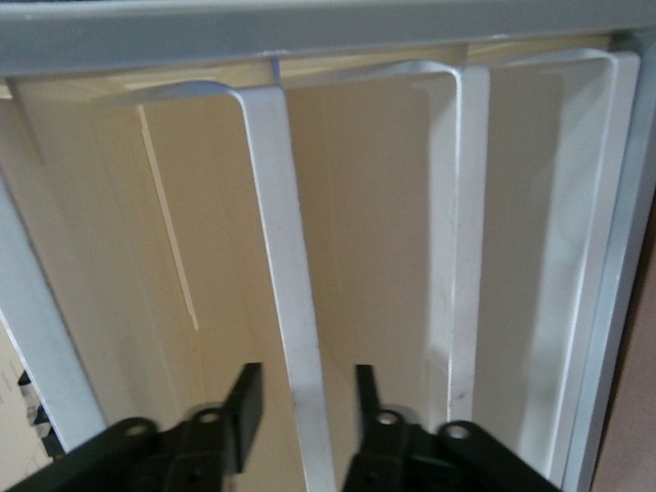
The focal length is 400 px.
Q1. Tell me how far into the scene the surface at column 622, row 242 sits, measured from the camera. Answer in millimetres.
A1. 168 millimetres

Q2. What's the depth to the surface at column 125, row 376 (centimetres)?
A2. 14.5 centimetres

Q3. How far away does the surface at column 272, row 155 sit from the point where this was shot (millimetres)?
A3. 108 millimetres

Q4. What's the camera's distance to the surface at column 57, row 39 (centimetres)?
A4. 8.5 centimetres

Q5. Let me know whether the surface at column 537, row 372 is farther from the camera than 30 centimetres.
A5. No

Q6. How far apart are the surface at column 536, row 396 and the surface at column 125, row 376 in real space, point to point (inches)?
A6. 7.9 inches

